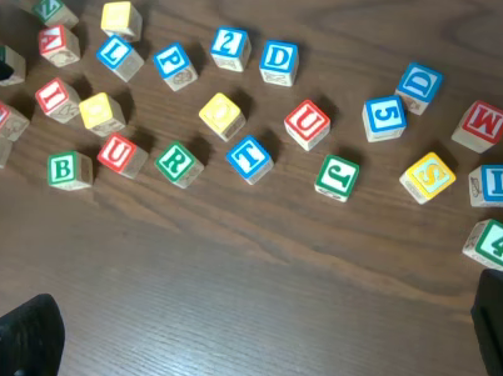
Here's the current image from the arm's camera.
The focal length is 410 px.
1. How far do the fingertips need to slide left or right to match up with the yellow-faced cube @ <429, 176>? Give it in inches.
5.6 inches to the right
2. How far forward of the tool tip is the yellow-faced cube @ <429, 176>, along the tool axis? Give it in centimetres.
22.8 centimetres
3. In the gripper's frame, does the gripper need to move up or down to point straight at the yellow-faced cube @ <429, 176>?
down
